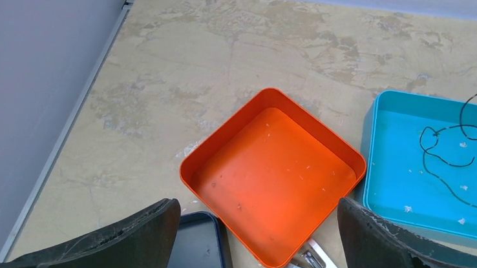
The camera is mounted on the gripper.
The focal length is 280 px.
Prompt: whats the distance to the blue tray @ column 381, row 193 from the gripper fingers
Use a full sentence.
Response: The distance from the fingertips to the blue tray @ column 381, row 193 is 29.7 centimeters.

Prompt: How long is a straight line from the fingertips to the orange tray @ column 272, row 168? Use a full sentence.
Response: The distance separating the orange tray @ column 272, row 168 from the fingertips is 26.5 centimeters.

